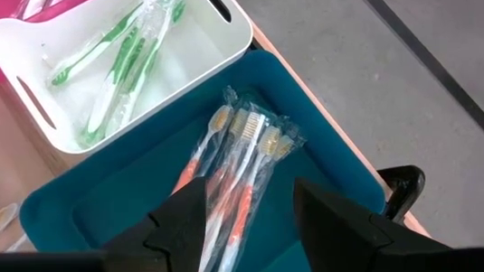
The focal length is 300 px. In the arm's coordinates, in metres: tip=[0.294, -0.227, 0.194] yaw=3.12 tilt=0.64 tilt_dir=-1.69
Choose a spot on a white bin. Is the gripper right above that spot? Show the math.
White bin: pixel (206, 42)
Spot straight below the gripper: (226, 214)
Gap right in the picture: about -0.022 m
Gap up in the picture: about 0.192 m
Picture right, in the arm's axes = (cos(yaw), sin(yaw)) = (cos(3.12), sin(3.12)) = (-1.000, 0.022)
Picture up, in the arm's axes = (-sin(yaw), cos(yaw)) = (-0.022, -1.000)
Move = gap right * picture right + gap up * picture up = -0.022 * (-1.000, 0.022) + 0.192 * (-0.022, -1.000) = (0.018, -0.192) m
New position = tip + move = (0.294, -0.227) + (0.018, -0.192) = (0.312, -0.419) m
Distance to move = sqrt(0.018^2 + (-0.192)^2) = 0.193 m
Lined up (within 0.02 m)? 0.193 >= 0.02, so no
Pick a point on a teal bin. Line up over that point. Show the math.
Teal bin: pixel (96, 201)
Spot straight below the gripper: (226, 214)
Gap right in the picture: about -0.127 m
Gap up in the picture: about 0.012 m
Picture right, in the arm's axes = (cos(yaw), sin(yaw)) = (cos(3.12), sin(3.12)) = (-1.000, 0.022)
Picture up, in the arm's axes = (-sin(yaw), cos(yaw)) = (-0.022, -1.000)
Move = gap right * picture right + gap up * picture up = -0.127 * (-1.000, 0.022) + 0.012 * (-0.022, -1.000) = (0.127, -0.015) m
New position = tip + move = (0.294, -0.227) + (0.127, -0.015) = (0.421, -0.242) m
Distance to move = sqrt(0.127^2 + (-0.015)^2) = 0.128 m
Lined up to begin with (within 0.02 m)? 0.128 >= 0.02, so no
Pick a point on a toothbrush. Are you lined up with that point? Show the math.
Toothbrush: pixel (5, 215)
Spot straight below the gripper: (226, 214)
Gap right in the picture: about -0.210 m
Gap up in the picture: about -0.003 m
Picture right, in the arm's axes = (cos(yaw), sin(yaw)) = (cos(3.12), sin(3.12)) = (-1.000, 0.022)
Picture up, in the arm's axes = (-sin(yaw), cos(yaw)) = (-0.022, -1.000)
Move = gap right * picture right + gap up * picture up = -0.210 * (-1.000, 0.022) + (-0.003) * (-0.022, -1.000) = (0.210, -0.002) m
New position = tip + move = (0.294, -0.227) + (0.210, -0.002) = (0.504, -0.229) m
Distance to move = sqrt(0.210^2 + (-0.002)^2) = 0.210 m
Lined up (within 0.02 m)? 0.210 >= 0.02, so no
